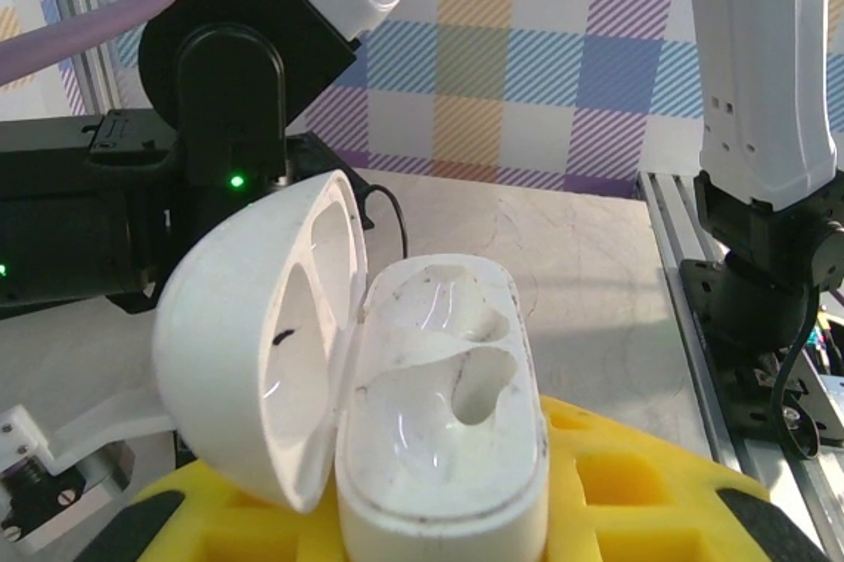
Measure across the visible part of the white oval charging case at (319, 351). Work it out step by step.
Physical span ~ 4.2 cm
Opposite edges: (177, 268), (547, 484)
Span in the image = sqrt((547 - 177)**2 + (484 - 268)**2) = 428 px
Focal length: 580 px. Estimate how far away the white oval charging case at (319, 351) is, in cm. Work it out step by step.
Depth = focal length * physical span / span in the image = 580 * 4.2 / 428 = 5.7 cm
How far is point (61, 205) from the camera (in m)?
0.21
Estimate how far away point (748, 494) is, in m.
0.06
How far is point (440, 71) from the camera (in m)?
0.72
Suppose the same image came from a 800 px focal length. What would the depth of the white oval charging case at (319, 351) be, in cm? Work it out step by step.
Depth = focal length * physical span / span in the image = 800 * 4.2 / 428 = 7.9 cm
